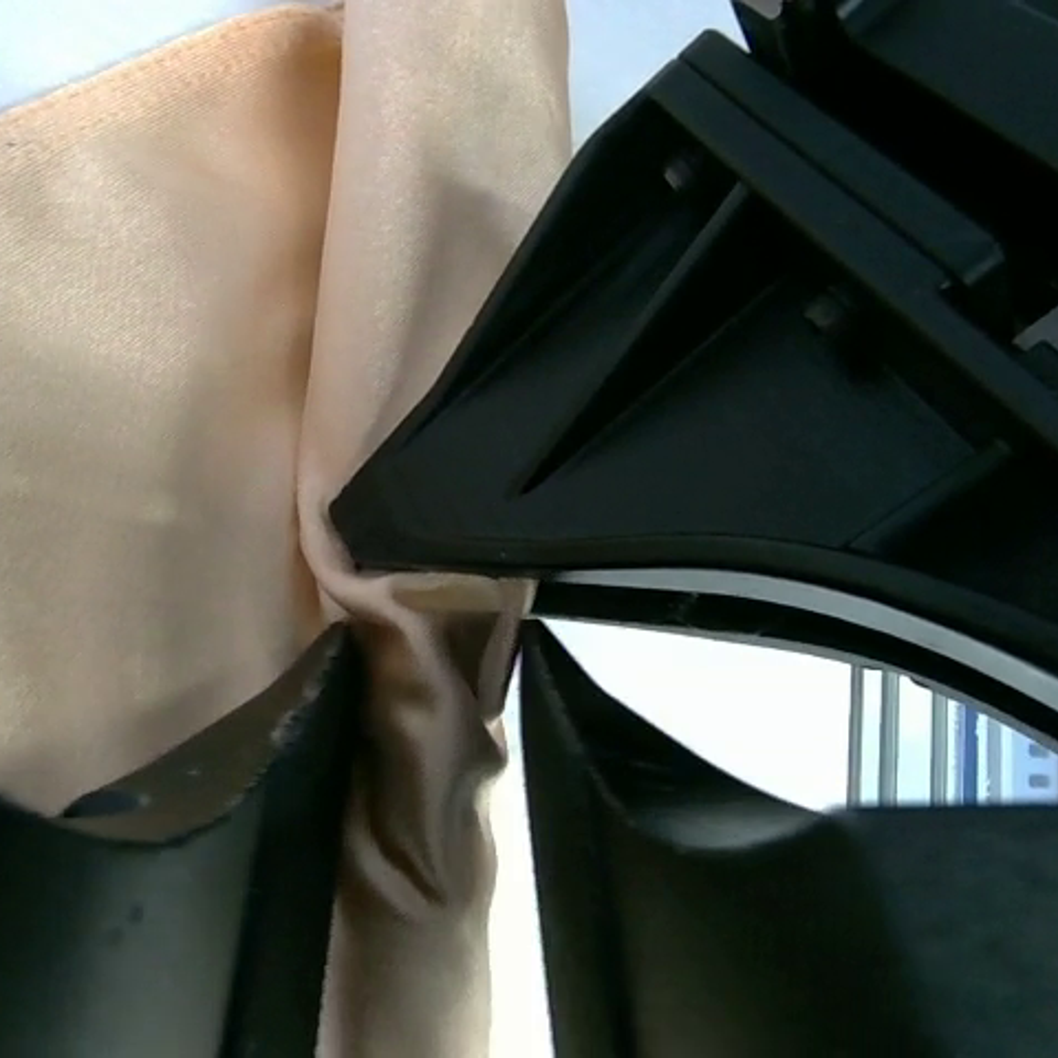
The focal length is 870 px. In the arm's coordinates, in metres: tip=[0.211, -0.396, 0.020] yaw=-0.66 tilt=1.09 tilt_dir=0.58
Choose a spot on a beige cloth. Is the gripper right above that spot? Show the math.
Beige cloth: at (65, 364)
Spot straight below the gripper: (427, 640)
Gap right in the image ≈ -0.059 m
Gap up in the image ≈ 0.042 m
Image right, in the arm's axes = (cos(yaw), sin(yaw)) = (cos(-0.66), sin(-0.66)) = (0.790, -0.613)
Image up, in the arm's axes = (-sin(yaw), cos(yaw)) = (0.613, 0.790)
Move = gap right · image right + gap up · image up = -0.059 · (0.790, -0.613) + 0.042 · (0.613, 0.790) = (-0.021, 0.069) m
Goal = tip + move = (0.211, -0.396) + (-0.021, 0.069) = (0.190, -0.327) m
Distance to move = √((-0.021)² + 0.069²) = 0.072 m
Lined up (within 0.02 m)? 0.072 ≥ 0.02, so no
